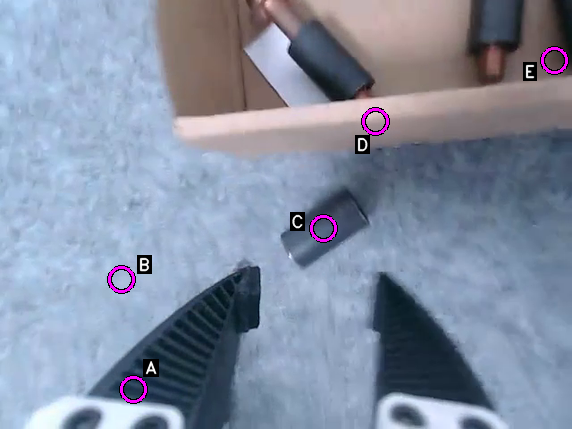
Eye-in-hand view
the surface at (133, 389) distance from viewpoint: 8 centimeters
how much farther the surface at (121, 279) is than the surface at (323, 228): 4 centimeters
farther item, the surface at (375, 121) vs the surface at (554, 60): the surface at (554, 60)
